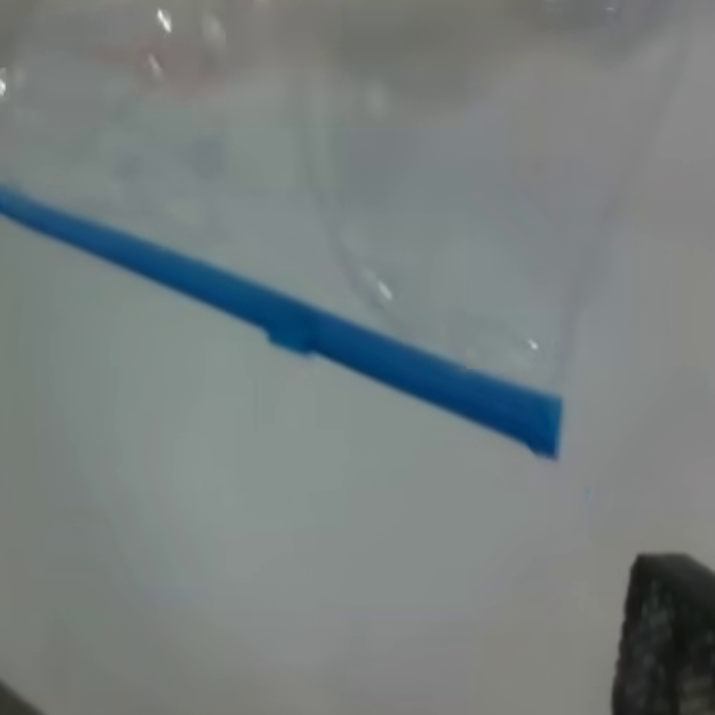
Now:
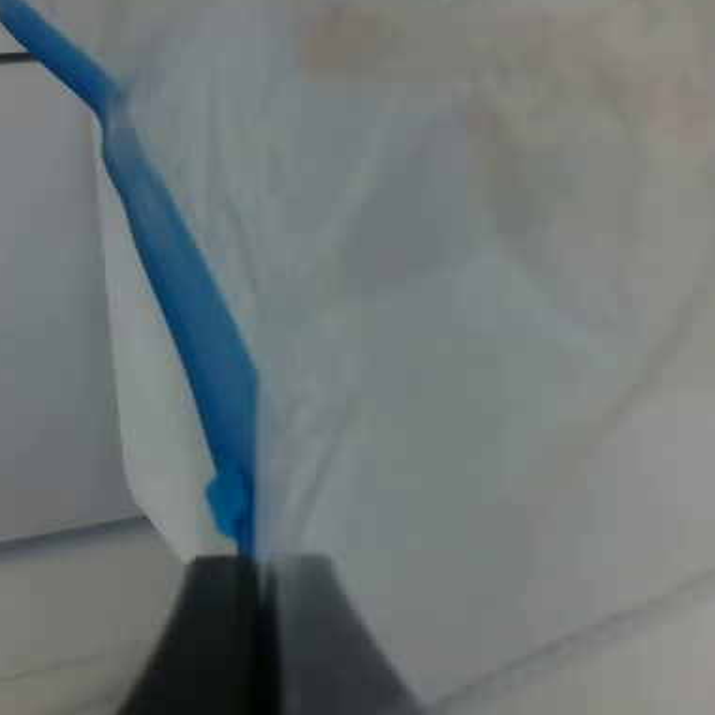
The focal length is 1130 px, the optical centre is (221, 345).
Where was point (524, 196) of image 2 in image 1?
[83, 119]
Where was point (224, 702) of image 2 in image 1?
on the gripper
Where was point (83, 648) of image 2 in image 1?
out of view
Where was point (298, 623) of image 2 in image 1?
on the gripper
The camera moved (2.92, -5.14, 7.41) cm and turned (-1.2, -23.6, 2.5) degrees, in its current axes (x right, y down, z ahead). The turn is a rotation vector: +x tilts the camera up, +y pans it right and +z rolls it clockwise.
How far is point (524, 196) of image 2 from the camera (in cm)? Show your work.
Match in image 1: (83, 119)
Lens distortion: small
With the camera's turn undone = (83, 119) rotated by (1.2, 23.6, -2.5) degrees = (548, 82)
Shift in y = 82 − 196 = -114 px
Pixels from centre = 82 − 345 = -263 px
Depth = (focal length × move down − pixels from centre × move ahead) ÷ shift = (1130 × (-5.14) − (-263) × 7.41) ÷ (-114) = (-5808.2 − (-1948.83)) ÷ (-114) = -3859.37 ÷ (-114) = 33.9 cm
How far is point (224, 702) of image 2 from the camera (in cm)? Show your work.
Match in image 1: it moves with the camera, so can't triangulate
Depth by eye ≈ 8.8 cm
